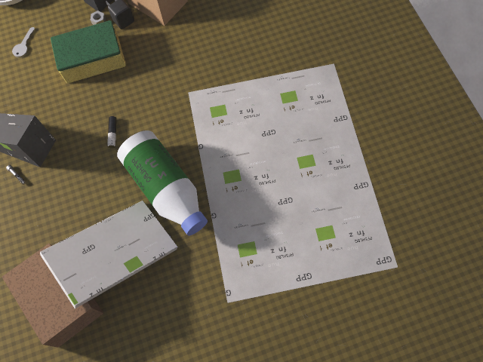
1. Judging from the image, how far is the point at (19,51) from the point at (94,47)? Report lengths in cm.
13
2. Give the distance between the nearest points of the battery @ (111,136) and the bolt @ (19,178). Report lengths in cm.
12
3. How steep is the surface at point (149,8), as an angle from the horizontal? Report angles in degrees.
90
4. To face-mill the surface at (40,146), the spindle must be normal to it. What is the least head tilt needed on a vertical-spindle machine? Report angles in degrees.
90
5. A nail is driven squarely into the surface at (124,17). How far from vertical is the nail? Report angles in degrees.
90
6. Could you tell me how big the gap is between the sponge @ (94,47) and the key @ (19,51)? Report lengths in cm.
5
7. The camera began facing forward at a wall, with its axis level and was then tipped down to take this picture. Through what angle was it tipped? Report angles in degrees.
69
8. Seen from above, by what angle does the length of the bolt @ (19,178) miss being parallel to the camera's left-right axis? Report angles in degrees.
44
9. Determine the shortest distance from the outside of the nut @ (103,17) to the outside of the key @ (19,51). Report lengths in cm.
9
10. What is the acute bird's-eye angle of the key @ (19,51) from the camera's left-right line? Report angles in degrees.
79
